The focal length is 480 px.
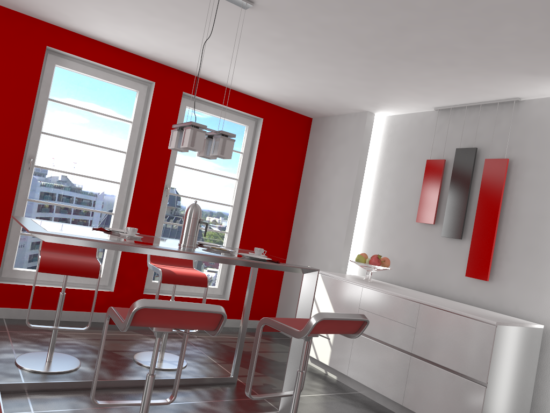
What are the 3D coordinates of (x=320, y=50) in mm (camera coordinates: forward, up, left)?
(3636, 1191, -346)

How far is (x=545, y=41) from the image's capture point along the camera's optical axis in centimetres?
285

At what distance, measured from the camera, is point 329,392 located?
3797 millimetres

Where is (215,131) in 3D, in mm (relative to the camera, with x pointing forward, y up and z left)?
(2889, 455, 360)

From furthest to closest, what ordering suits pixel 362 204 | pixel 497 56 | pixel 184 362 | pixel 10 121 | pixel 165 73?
pixel 362 204 > pixel 165 73 > pixel 10 121 > pixel 184 362 > pixel 497 56

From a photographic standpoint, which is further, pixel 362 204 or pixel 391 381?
pixel 362 204

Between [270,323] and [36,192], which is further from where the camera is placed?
[36,192]

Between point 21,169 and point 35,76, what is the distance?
83 centimetres

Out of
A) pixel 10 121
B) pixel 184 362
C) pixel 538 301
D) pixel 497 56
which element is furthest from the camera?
pixel 10 121

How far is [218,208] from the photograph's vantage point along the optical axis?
5.36 meters

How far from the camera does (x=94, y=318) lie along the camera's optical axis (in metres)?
4.55

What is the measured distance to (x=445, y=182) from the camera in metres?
4.36

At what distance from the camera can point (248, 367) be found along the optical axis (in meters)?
4.04

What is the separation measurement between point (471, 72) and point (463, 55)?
12.5 inches

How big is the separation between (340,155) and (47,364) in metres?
3.48

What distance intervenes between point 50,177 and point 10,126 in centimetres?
56

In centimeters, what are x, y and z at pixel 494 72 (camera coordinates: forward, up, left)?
(345, 97, -159)

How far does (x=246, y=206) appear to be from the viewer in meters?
5.42

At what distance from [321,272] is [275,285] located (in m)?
1.34

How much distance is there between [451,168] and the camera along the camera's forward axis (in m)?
4.33

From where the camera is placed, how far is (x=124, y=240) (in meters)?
2.50

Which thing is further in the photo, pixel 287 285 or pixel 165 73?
pixel 287 285

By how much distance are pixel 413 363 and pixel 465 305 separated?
66 centimetres
